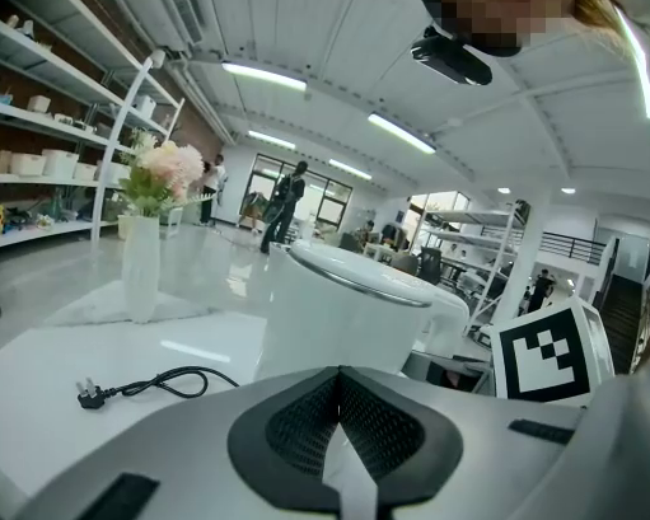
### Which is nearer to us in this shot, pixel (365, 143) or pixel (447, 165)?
pixel (447, 165)

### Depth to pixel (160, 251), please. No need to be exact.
2.0 m

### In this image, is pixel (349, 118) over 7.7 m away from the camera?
no

